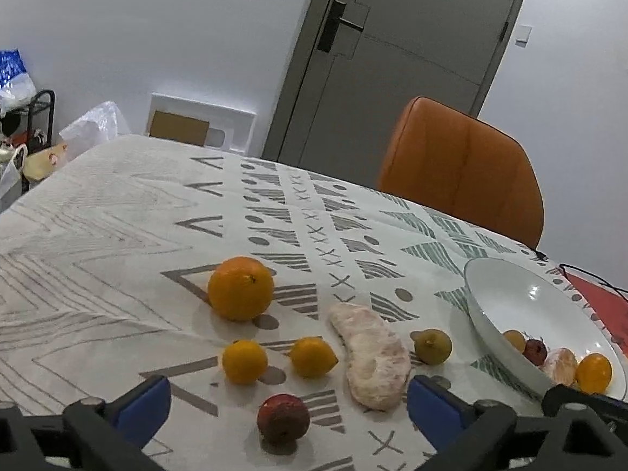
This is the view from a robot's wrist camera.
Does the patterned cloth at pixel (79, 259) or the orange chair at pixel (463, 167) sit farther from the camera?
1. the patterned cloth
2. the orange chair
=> 2
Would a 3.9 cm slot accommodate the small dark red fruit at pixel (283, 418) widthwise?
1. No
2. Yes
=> 2
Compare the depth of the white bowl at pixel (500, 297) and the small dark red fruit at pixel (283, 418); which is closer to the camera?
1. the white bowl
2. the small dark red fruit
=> 2
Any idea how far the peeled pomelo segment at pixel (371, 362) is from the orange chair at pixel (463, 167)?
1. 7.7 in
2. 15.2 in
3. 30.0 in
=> 3
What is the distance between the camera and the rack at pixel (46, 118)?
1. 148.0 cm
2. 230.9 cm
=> 1
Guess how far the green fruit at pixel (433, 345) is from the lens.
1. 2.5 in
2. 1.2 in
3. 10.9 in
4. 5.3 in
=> 3
